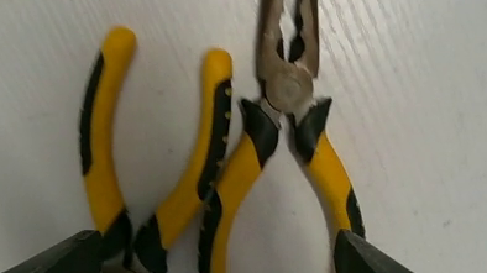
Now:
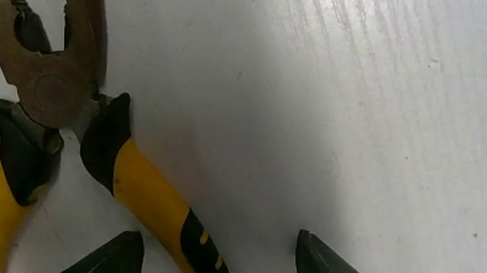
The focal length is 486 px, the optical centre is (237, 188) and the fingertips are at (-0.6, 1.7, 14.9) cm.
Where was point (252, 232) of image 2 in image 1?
[409, 181]
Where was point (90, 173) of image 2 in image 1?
[292, 154]
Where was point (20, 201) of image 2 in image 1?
[261, 167]
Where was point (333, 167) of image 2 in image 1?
[461, 126]
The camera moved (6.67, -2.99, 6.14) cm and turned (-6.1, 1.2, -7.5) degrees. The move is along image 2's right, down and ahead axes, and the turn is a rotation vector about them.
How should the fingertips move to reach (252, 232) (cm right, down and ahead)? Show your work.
In image 1: (409, 181)
Lens distortion: small
Corrected for the turn = (409, 181) rotated by (6.1, -1.2, 7.5) degrees = (401, 151)
Disparity in x = 401 - 252 = 149 px
Pixels from centre = 401 - 237 = 164 px
Depth = (focal length * move right - pixels from centre * move ahead) / disparity = (486 * 6.67 - 164 * 6.14) / 149 = (3241.62 - 1006.96) / 149 = 2234.66 / 149 = 15.0 cm
Right of the camera = (x - centre x) * depth / focal length = (252 - 237) * 15.0 / 486 = 0.5 cm
Down from the camera = (y - centre y) * depth / focal length = (232 - 188) * 15.0 / 486 = 1.4 cm
Offset = (right, down, depth) - fingertips = (0.5, 1.4, 15.0) - (-0.6, 1.7, 14.9) = (1.1, -0.3, 0.1) cm
Between the fingers? yes
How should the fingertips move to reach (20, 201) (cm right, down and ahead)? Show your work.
In image 1: (261, 167)
Lens distortion: small
Corrected for the turn = (261, 167) rotated by (6.1, -1.2, 7.5) degrees = (257, 118)
Disparity in x = 257 - 20 = 237 px
Pixels from centre = 257 - 237 = 20 px
Depth = (focal length * move right - pixels from centre * move ahead) / disparity = (486 * 6.67 - 20 * 6.14) / 237 = (3241.62 - 122.8) / 237 = 3118.82 / 237 = 13.2 cm
Right of the camera = (x - centre x) * depth / focal length = (20 - 237) * 13.2 / 486 = -5.9 cm
Down from the camera = (y - centre y) * depth / focal length = (201 - 188) * 13.2 / 486 = 0.4 cm
Offset = (right, down, depth) - fingertips = (-5.9, 0.4, 13.2) - (-0.6, 1.7, 14.9) = (-5.3, -1.3, -1.7) cm
Between the fingers? no
